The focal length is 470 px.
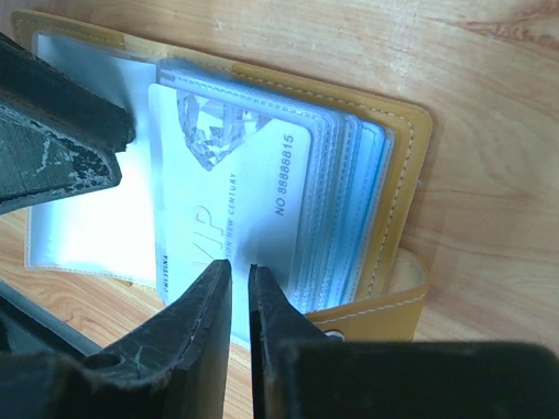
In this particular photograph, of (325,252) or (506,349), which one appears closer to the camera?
(506,349)

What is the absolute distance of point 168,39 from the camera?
148 mm

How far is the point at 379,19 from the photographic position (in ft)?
0.376

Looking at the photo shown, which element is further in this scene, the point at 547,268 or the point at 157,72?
the point at 157,72

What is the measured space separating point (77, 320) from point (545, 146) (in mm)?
246

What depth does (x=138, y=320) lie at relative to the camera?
229 mm

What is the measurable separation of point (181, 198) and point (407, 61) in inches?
3.14

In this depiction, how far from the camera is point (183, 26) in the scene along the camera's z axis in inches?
5.65

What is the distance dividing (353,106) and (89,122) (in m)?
0.087

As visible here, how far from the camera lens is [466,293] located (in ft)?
0.438

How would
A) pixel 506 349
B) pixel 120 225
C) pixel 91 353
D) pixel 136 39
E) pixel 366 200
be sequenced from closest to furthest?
1. pixel 506 349
2. pixel 366 200
3. pixel 136 39
4. pixel 120 225
5. pixel 91 353

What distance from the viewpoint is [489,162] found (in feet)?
0.380

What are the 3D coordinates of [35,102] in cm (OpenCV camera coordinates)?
(-7.9, -3.4, 14.9)

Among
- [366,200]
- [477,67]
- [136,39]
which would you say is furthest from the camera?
[136,39]

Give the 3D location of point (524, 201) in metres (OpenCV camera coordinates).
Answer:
(0.059, -0.002, 0.116)

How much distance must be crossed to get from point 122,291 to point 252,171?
0.407ft

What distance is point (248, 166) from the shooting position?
135 mm

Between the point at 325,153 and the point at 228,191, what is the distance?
3.4cm

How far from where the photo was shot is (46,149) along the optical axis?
0.131m

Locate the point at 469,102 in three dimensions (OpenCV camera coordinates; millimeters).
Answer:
(44, -25, 112)

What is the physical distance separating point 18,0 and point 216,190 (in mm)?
115

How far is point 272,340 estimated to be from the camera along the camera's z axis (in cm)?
8.5
